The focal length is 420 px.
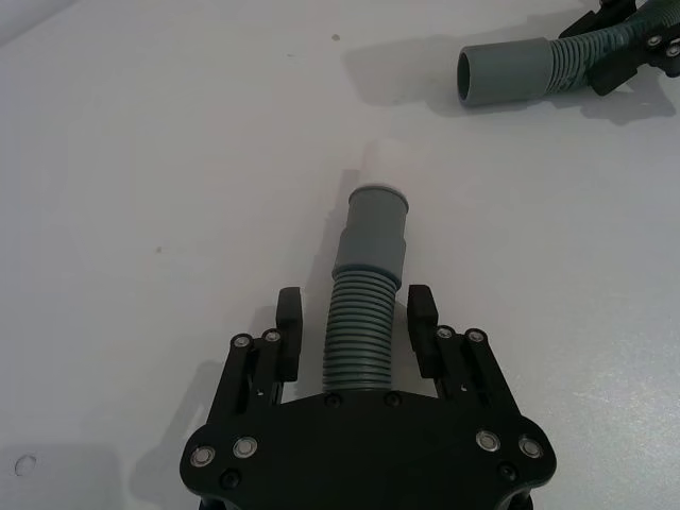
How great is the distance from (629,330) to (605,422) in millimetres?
35

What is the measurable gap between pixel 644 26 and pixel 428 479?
0.623ft

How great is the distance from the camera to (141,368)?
156 millimetres

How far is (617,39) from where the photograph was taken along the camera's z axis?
0.556 feet

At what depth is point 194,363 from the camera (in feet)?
0.510

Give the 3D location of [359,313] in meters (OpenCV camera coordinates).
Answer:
(0.006, 0.023, 0.145)

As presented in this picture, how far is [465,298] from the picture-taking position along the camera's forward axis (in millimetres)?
160

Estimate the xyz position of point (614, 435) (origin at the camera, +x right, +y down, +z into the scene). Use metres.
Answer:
(0.090, 0.062, 0.137)

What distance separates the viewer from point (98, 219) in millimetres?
187

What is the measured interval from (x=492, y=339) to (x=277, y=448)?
0.093 metres

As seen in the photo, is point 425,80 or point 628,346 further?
point 425,80

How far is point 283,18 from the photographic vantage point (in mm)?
236

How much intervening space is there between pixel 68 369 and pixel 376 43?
20.6 cm

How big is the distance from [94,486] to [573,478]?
6.12 inches

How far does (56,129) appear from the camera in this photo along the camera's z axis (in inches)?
8.40

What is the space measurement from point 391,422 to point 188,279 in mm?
108

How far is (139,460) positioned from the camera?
0.141m

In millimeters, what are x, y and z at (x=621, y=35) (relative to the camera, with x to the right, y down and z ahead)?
(114, -87, 169)

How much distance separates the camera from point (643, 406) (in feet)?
0.463

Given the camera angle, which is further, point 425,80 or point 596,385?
point 425,80

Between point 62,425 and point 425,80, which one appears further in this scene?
point 425,80
